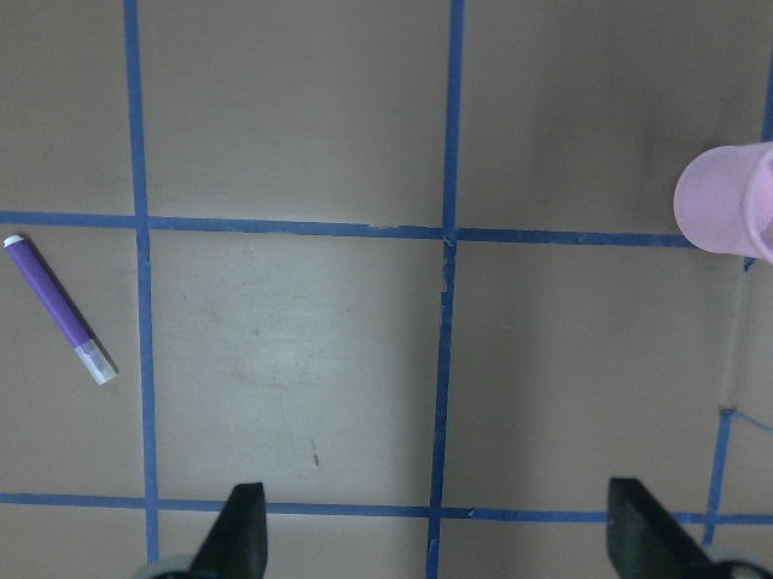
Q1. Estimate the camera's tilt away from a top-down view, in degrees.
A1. approximately 10 deg

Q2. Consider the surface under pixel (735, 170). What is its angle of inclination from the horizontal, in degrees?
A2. approximately 87 deg

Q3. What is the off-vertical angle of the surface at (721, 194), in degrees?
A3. approximately 4 deg

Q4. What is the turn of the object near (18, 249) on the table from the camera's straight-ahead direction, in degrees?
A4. approximately 25 deg

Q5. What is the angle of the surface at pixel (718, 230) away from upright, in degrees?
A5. approximately 3 deg

